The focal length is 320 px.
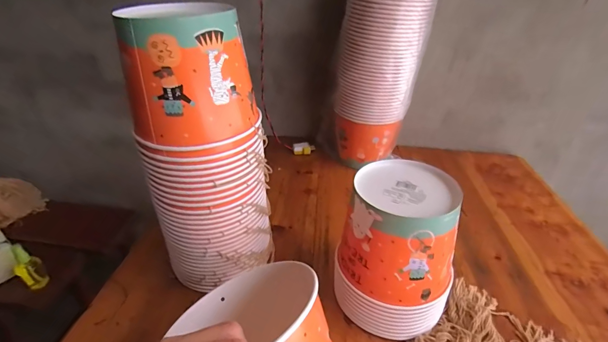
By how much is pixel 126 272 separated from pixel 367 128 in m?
0.550

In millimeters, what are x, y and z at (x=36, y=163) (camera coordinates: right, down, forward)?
(-905, -26, 1089)

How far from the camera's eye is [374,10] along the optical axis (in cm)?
60.7

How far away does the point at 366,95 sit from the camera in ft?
2.260

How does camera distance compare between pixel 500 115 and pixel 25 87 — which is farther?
pixel 25 87

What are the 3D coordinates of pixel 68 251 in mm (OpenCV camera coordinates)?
(-578, 196, 790)

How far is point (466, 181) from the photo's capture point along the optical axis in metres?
0.758

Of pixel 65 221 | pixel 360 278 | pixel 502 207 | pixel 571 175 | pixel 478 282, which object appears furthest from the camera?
pixel 65 221

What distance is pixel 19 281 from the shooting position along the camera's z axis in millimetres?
743

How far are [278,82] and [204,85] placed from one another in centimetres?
50.3

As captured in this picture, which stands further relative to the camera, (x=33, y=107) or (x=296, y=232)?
(x=33, y=107)

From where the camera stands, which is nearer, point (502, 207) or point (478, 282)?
point (478, 282)

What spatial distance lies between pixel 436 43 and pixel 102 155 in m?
1.139

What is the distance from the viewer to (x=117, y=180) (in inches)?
47.39

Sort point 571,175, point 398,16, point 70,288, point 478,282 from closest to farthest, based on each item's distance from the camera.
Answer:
point 478,282 < point 398,16 < point 70,288 < point 571,175

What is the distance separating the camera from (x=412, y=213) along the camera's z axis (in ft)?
1.215

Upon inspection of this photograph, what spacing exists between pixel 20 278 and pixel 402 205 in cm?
86.7

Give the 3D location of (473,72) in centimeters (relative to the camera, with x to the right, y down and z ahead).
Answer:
(42.2, -24.7, 80.3)

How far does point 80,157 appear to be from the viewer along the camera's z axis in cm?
112.8

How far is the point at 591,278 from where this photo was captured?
52.7cm

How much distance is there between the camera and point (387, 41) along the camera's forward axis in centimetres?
62.8

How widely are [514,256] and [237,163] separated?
1.665 feet

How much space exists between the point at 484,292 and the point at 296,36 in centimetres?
65.4
